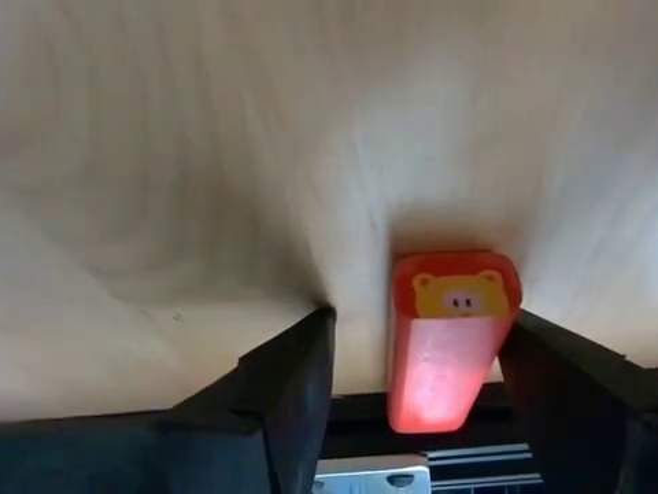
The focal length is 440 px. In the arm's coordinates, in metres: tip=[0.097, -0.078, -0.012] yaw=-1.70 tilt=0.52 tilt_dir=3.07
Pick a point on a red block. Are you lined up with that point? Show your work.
Red block: at (446, 336)
Spot straight below the gripper: (415, 324)
Gap right in the image ≈ 0.004 m
Gap up in the image ≈ 0.018 m, ignoring height (the point only appears below the landing spot because of the viewpoint)
Image right, in the arm's axes = (cos(yaw), sin(yaw)) = (cos(-1.70), sin(-1.70)) = (-0.129, -0.992)
Image up, in the arm's axes = (-sin(yaw), cos(yaw)) = (0.992, -0.129)
Move = gap right × image right + gap up × image up = 0.004 × (-0.129, -0.992) + 0.018 × (0.992, -0.129) = (0.017, -0.006) m
Target = tip + move = (0.097, -0.078) + (0.017, -0.006) = (0.114, -0.084) m
Distance to move = √(0.017² + (-0.006)²) = 0.018 m
Lined up (within 0.02 m)? 0.018 < 0.02, so yes
